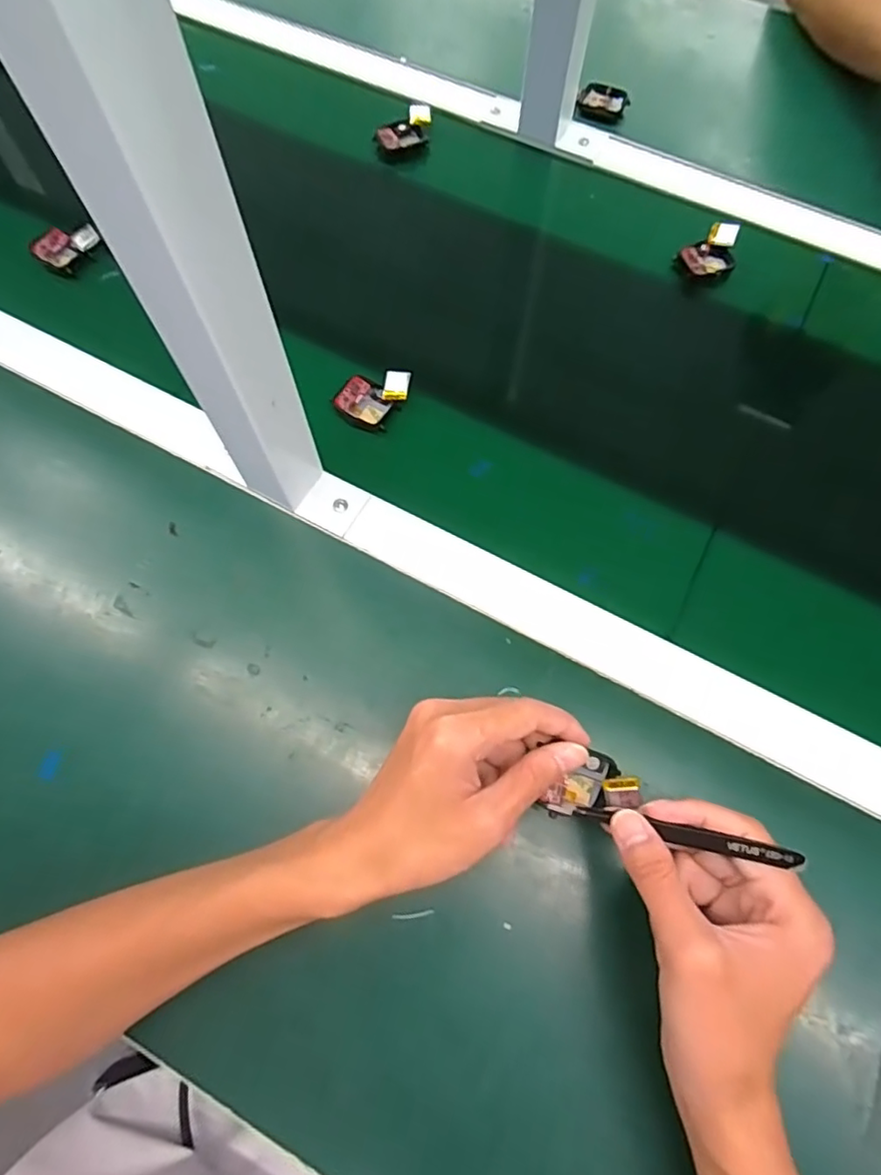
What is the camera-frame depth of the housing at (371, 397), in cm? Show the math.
Edges: (332, 401), (406, 401)
Real size parallel to the image plane ≈ 5.6 cm
Size in the image = 406 − 332 = 74 px
Focal length ≈ 580 px
Distance from the camera = focal length × real size / size in the image = 580 × 5.6 / 74 = 43.9 cm
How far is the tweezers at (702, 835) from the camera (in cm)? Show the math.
Edges: (572, 813), (805, 862)
Real size parallel to the image plane ≈ 11.9 cm
Size in the image = √((805 − 572)² + (862 − 813)²) = 238 px
Distance from the camera = focal length × real size / size in the image = 580 × 11.9 / 238 = 29.0 cm
